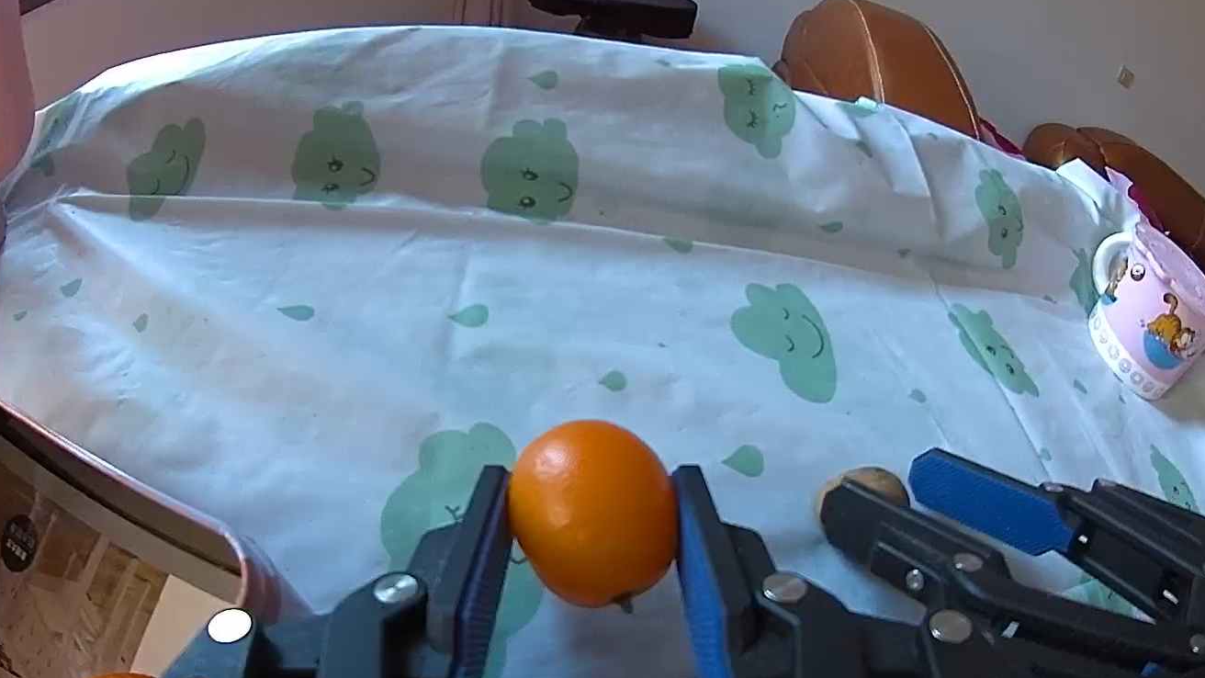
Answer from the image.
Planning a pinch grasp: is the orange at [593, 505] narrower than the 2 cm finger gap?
no
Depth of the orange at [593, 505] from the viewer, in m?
0.100 m
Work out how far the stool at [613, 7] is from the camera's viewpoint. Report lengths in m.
1.598 m
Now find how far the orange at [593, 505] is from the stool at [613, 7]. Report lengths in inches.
73.5 in
